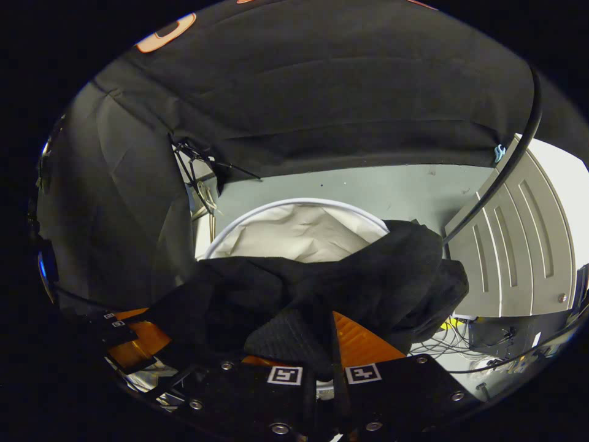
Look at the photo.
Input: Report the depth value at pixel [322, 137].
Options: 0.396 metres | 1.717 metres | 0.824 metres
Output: 0.824 metres
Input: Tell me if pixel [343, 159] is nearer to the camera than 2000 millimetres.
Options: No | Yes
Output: Yes
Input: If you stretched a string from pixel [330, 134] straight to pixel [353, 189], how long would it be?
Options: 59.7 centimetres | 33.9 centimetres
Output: 33.9 centimetres
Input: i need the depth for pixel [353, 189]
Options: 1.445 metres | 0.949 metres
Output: 0.949 metres
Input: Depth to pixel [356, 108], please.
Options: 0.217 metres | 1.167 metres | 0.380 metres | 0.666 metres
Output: 0.666 metres
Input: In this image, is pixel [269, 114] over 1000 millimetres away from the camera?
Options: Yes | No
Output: No
